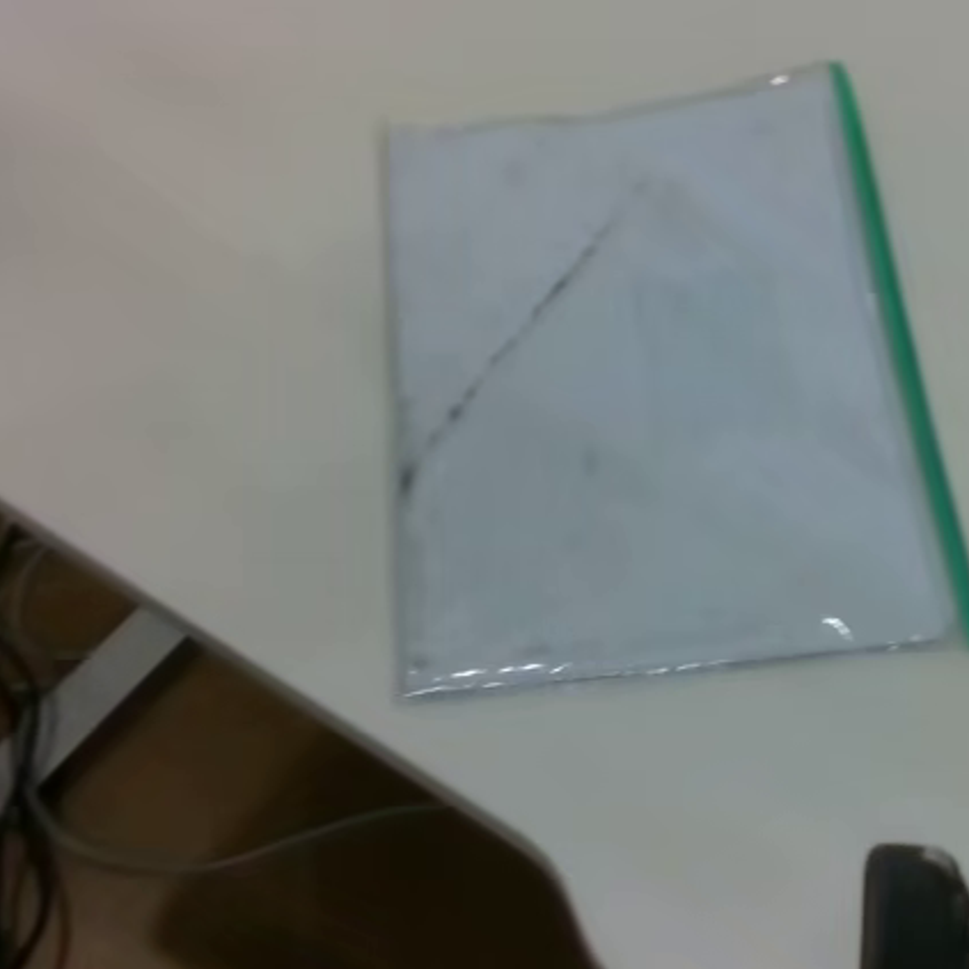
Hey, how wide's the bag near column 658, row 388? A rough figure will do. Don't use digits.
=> Twenty-three centimetres.
